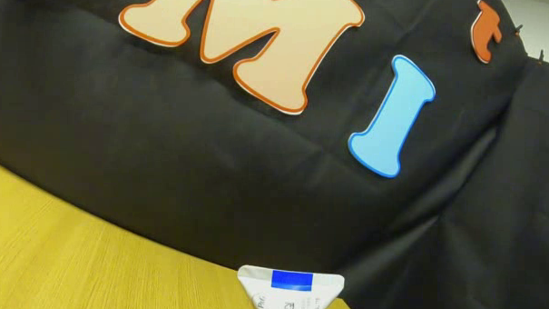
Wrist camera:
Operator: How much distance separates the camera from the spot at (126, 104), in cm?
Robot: 41.2
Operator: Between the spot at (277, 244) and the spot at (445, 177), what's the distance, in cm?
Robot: 48.8
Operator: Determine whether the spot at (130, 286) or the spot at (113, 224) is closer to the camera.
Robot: spot at (130, 286)
